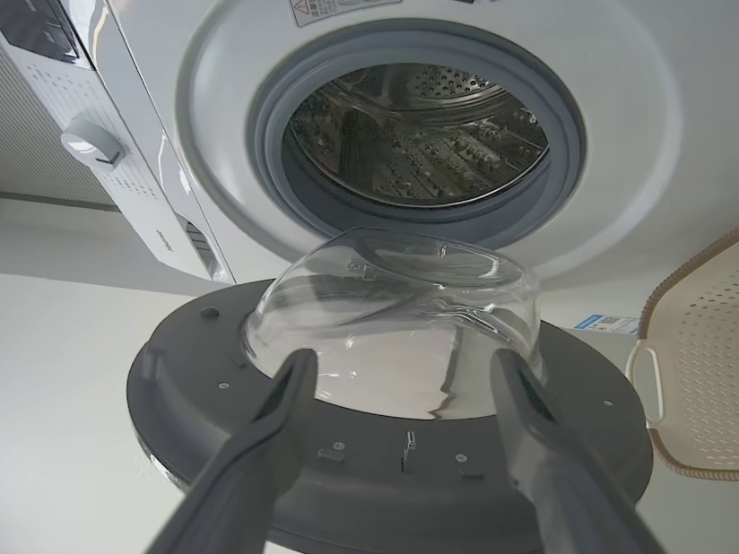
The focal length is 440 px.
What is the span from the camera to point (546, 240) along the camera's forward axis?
51.4 centimetres

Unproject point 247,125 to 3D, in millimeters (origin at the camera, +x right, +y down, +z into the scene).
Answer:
(-109, -134, 404)

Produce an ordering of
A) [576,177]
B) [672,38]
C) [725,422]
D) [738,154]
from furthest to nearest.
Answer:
[725,422], [576,177], [738,154], [672,38]

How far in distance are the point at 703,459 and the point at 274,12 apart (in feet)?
1.844

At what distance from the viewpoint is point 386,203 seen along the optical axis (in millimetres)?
584

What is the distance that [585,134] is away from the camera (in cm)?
36.8

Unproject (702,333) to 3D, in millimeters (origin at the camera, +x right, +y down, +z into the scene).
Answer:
(394, 66, 507)

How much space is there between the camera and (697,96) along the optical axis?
0.977ft

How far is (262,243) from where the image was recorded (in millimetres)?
556

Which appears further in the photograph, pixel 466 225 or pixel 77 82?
pixel 466 225

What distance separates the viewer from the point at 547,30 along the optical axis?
0.951 feet

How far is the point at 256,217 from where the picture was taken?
1.758 ft

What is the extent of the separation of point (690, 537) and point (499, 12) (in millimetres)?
672

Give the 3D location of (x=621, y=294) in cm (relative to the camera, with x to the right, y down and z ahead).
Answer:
(33.4, 2.4, 57.9)

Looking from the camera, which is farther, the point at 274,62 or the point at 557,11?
the point at 274,62

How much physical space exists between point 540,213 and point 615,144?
0.369ft

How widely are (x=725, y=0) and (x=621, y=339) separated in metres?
0.640

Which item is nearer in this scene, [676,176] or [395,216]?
[676,176]

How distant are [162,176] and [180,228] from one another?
0.294 feet

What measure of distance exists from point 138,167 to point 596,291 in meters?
0.568

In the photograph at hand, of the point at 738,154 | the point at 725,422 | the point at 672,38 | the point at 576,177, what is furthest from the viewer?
the point at 725,422

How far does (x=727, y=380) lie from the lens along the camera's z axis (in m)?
0.491

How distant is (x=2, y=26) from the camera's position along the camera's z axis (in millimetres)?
348
